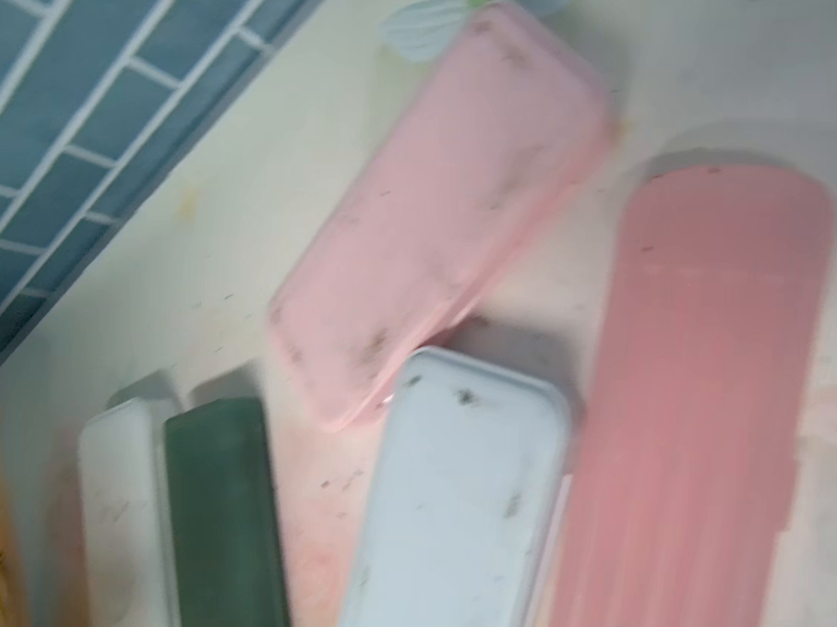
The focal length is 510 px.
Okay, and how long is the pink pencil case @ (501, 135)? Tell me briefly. It measures roughly 19.9 centimetres.
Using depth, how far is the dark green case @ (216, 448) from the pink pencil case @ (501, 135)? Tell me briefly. ~23.4 centimetres
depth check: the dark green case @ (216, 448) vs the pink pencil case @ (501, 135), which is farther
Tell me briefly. The dark green case lies farther out.
